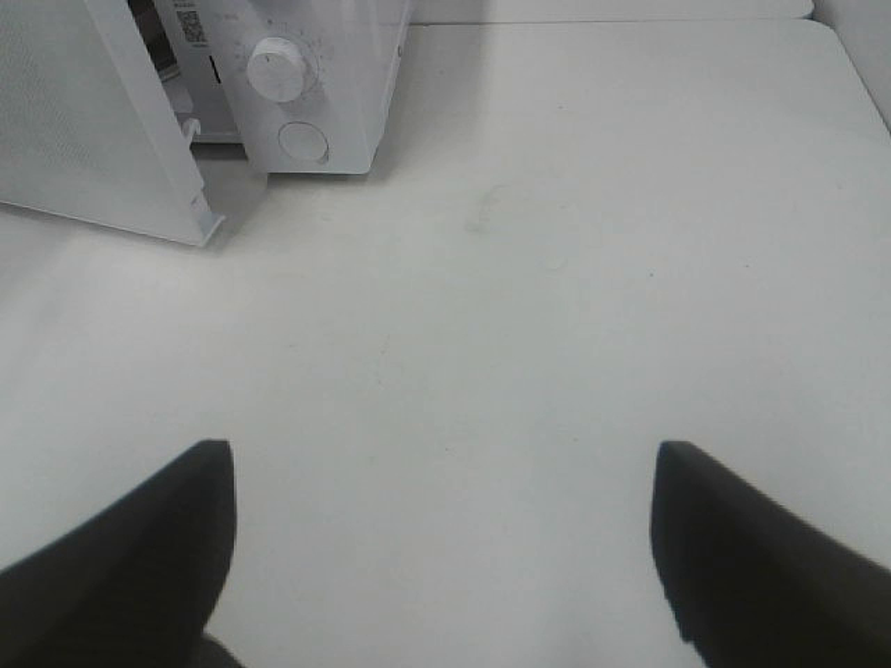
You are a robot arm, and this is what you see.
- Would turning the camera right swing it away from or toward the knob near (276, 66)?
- Away from
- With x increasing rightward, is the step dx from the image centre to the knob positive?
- No
